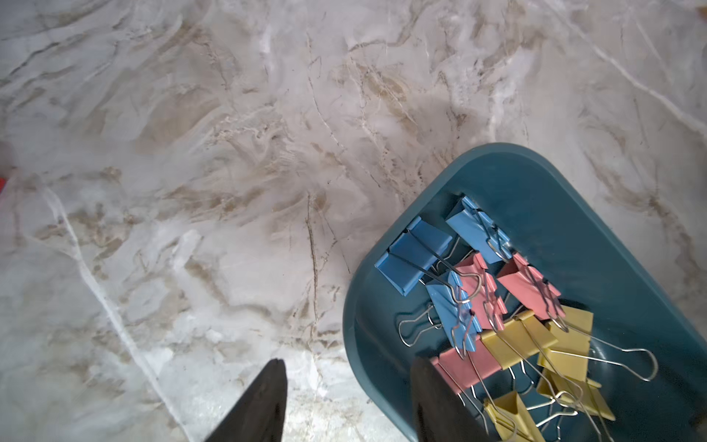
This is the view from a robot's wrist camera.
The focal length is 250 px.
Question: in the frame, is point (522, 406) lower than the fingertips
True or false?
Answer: True.

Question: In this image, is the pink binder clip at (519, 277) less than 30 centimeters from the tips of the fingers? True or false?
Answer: True.

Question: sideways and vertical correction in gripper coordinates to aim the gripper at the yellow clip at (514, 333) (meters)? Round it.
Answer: Right: 0.13 meters, down: 0.07 meters.

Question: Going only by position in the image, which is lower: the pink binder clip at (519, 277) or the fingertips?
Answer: The fingertips.

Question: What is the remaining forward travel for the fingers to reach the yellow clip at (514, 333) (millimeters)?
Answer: Roughly 75 millimeters.

